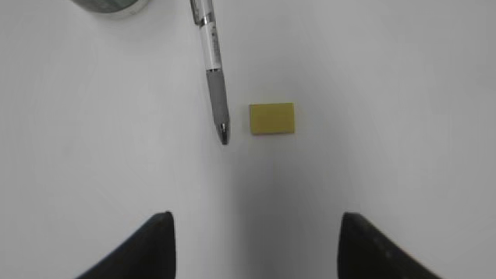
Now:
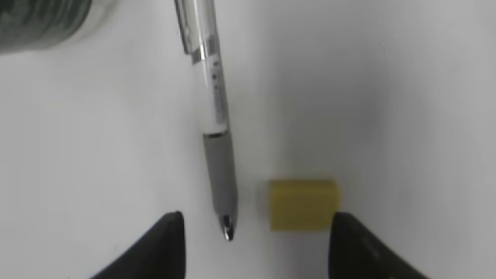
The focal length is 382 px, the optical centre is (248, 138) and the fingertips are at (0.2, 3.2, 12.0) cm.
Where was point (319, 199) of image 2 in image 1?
[283, 111]
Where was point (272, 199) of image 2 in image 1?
[253, 115]
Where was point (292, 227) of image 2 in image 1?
[267, 130]
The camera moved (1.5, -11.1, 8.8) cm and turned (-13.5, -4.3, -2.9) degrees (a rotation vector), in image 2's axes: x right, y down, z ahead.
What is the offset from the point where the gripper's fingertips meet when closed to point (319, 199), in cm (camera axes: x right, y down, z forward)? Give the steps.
In image 1: (283, 111)
Lens distortion: small
Corrected for the turn = (283, 111) rotated by (13.5, 4.3, 2.9) degrees = (318, 19)
Disparity in y = 19 - 199 = -180 px
Pixels from centre = 19 - 138 = -119 px
Depth = (focal length × move down - pixels from centre × move ahead) / disparity = (382 × (-11.1) - (-119) × 8.8) / (-180) = (-4240.2 - (-1047.2)) / (-180) = -3193 / (-180) = 17.7 cm
Right of the camera = (x - centre x) × depth / focal length = (319 - 248) × 17.7 / 382 = 3.3 cm
Down from the camera = (y - centre y) × depth / focal length = (199 - 138) × 17.7 / 382 = 2.8 cm
Offset = (right, down, depth) - fingertips = (3.3, 2.8, 17.7) - (0.2, 3.2, 12.0) = (3.1, -0.4, 5.7) cm
Between the fingers? no
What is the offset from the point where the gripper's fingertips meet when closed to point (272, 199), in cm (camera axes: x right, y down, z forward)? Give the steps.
In image 1: (253, 115)
Lens distortion: small
Corrected for the turn = (253, 115) rotated by (13.5, 4.3, 2.9) degrees = (286, 22)
Disparity in y = 22 - 199 = -177 px
Pixels from centre = 22 - 138 = -116 px
Depth = (focal length × move down - pixels from centre × move ahead) / disparity = (382 × (-11.1) - (-116) × 8.8) / (-177) = (-4240.2 - (-1020.8)) / (-177) = -3219.4 / (-177) = 18.2 cm
Right of the camera = (x - centre x) × depth / focal length = (272 - 248) × 18.2 / 382 = 1.1 cm
Down from the camera = (y - centre y) × depth / focal length = (199 - 138) × 18.2 / 382 = 2.9 cm
Offset = (right, down, depth) - fingertips = (1.1, 2.9, 18.2) - (0.2, 3.2, 12.0) = (0.9, -0.3, 6.2) cm
Between the fingers? no
